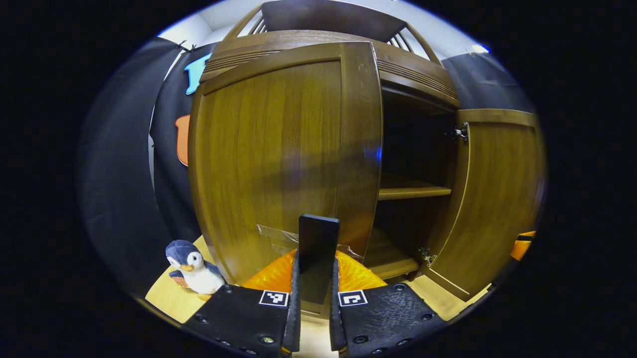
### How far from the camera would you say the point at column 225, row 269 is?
25.1 centimetres

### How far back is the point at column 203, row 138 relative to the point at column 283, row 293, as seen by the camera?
11.3 centimetres

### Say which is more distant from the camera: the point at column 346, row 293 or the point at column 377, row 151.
The point at column 377, row 151

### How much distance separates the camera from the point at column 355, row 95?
11.6 centimetres

